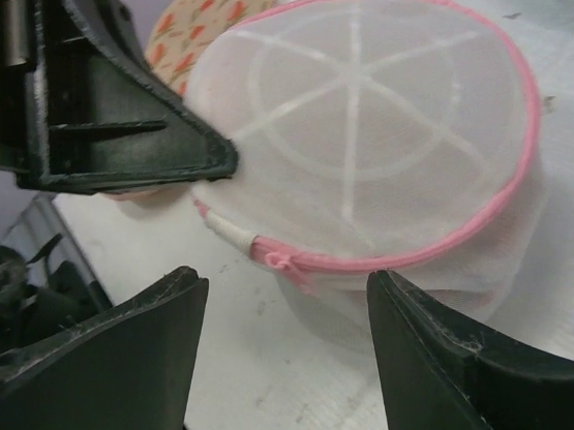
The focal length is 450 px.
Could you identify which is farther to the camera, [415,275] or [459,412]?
[415,275]

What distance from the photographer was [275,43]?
0.693 feet

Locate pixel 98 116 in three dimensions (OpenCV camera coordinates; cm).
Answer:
(-8.2, -4.3, 19.7)

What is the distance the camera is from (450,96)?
0.189 metres

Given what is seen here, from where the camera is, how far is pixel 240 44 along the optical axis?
21.4 cm

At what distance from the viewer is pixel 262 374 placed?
334mm

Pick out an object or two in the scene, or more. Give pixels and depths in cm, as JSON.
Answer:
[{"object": "pink zipper", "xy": [499, 203], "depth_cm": 17.4}, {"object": "bag", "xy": [375, 110], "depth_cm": 19.0}]

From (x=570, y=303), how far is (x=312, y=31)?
204 mm

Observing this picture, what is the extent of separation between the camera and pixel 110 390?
7.4 centimetres

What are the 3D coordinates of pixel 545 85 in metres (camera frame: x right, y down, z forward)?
(0.184, -0.092, 0.315)

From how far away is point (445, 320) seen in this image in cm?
9.6

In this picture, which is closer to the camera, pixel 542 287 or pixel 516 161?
pixel 516 161

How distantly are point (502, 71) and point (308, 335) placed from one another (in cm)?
21.7

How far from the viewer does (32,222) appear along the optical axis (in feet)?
2.125

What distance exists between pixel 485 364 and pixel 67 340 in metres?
0.074

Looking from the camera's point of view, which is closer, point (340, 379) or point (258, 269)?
point (340, 379)

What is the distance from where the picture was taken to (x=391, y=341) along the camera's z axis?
0.118 m

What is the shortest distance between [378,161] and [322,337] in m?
0.176
